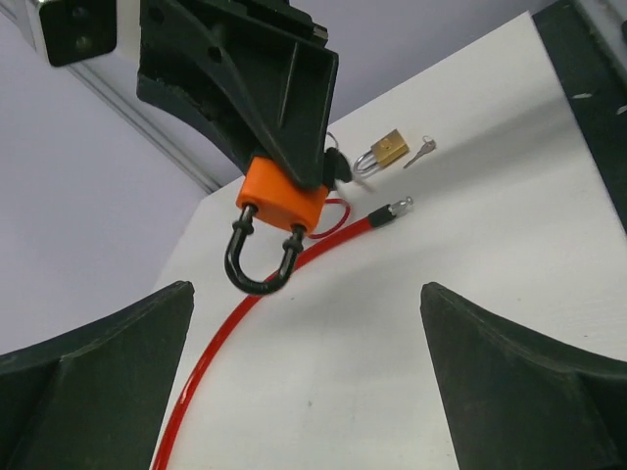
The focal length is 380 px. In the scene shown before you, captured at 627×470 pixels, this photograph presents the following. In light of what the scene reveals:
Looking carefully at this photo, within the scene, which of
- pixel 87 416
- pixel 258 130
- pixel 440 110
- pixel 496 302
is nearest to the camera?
pixel 87 416

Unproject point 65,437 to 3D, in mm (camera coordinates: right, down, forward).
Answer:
(-48, 38, 72)

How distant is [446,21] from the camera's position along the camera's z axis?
0.557m

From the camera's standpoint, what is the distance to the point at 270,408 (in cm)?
33.7

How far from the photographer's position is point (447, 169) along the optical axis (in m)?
0.386

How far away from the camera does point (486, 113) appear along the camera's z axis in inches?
15.87

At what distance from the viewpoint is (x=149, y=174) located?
793mm

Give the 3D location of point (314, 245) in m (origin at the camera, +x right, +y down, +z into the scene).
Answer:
(-0.001, 0.006, 0.438)

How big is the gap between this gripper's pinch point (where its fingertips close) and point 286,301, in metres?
0.279

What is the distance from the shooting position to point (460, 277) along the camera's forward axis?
29.6 cm

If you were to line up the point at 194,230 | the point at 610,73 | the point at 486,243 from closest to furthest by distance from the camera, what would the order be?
the point at 486,243 → the point at 610,73 → the point at 194,230

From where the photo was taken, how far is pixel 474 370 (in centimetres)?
10.1

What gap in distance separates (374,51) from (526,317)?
1.681 ft

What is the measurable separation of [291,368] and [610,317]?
0.247 m

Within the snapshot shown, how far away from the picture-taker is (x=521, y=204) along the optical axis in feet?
0.992

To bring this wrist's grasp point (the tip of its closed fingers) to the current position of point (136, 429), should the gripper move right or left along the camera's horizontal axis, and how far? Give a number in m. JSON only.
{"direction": "left", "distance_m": 0.044}

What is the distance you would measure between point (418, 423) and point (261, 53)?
243mm

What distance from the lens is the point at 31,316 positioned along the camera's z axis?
0.563 m

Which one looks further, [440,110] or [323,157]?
[440,110]

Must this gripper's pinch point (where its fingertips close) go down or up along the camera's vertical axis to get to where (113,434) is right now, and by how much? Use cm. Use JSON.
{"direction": "down", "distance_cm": 2.8}

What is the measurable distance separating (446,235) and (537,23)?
34.7 centimetres

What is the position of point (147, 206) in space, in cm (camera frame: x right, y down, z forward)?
(-34.0, -6.9, 76.7)

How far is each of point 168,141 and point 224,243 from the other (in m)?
0.346

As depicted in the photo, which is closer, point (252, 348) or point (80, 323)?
point (252, 348)

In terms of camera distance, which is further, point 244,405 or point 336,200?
point 336,200

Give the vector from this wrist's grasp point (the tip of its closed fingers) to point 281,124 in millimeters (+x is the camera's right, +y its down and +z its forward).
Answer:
(-13, -75, 38)

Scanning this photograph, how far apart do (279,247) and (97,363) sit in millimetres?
426
